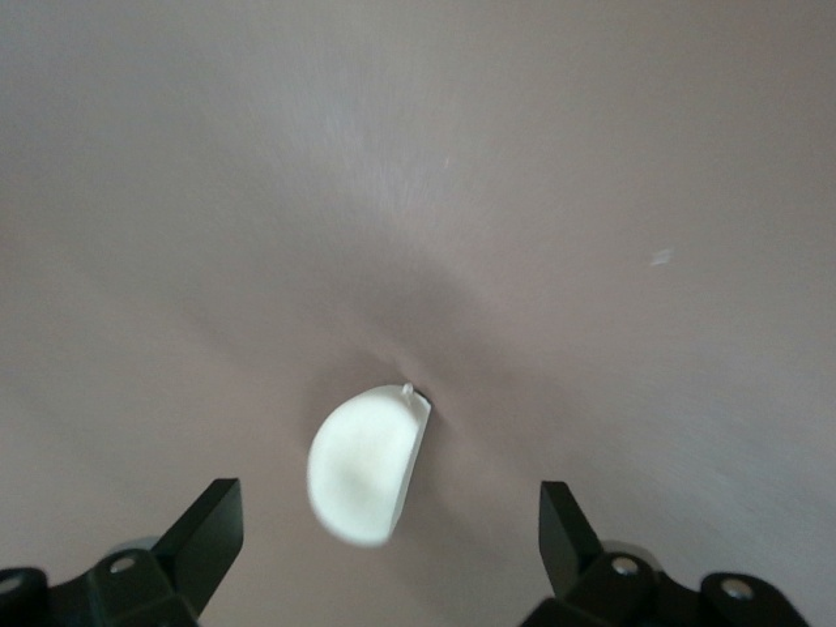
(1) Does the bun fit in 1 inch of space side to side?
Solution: No.
